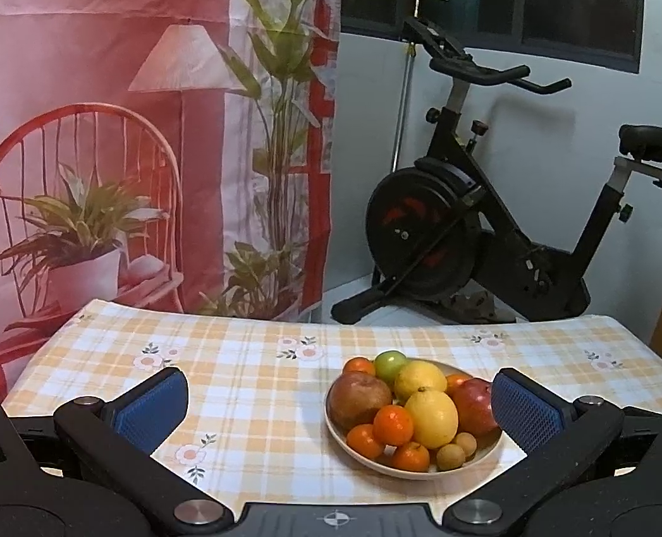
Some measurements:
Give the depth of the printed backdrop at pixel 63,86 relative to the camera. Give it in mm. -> About 574 millimeters from the camera.
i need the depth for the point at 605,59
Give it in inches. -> It's about 51.2 inches away.
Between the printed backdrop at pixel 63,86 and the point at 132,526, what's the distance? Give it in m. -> Estimated: 0.703 meters.
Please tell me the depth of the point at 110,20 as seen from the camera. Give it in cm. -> It's roughly 60.0 centimeters from the lens.
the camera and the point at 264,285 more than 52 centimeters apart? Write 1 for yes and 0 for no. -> 1
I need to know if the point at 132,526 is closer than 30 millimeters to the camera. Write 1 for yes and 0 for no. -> 0
